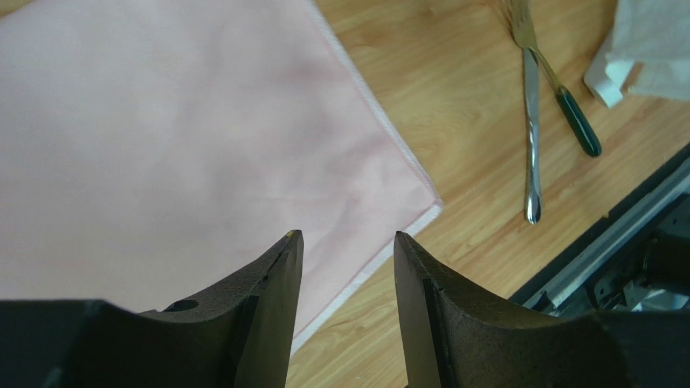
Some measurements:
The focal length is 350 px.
Q: If this image were displayed normally, would the part of the pink napkin at column 200, row 138 show up on the right or left half?
A: Left.
Q: Stitching this image onto the left end of a panorama, would the pink napkin at column 200, row 138 sit nearer the stitch line than the far edge?
A: No.
